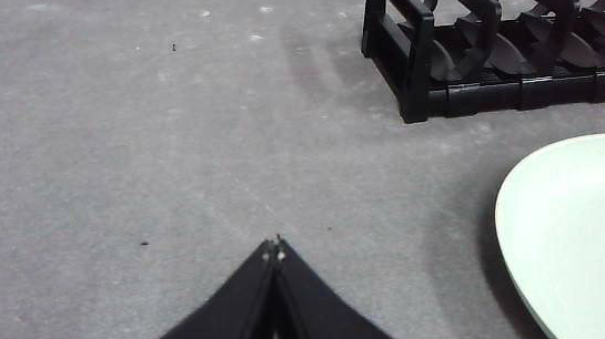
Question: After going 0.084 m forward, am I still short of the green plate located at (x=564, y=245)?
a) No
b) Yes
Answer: b

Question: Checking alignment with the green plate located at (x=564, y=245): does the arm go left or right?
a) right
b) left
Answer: a

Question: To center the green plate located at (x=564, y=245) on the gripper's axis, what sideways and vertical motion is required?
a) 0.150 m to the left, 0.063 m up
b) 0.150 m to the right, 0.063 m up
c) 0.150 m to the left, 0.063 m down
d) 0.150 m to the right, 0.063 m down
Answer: d

